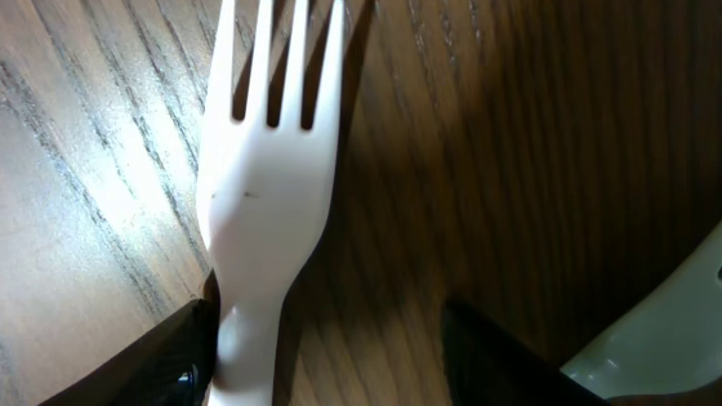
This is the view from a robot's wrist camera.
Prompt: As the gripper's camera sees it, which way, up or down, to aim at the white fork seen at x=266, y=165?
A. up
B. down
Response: A

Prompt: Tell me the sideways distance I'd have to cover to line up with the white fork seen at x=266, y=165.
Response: 0.4 inches to the left

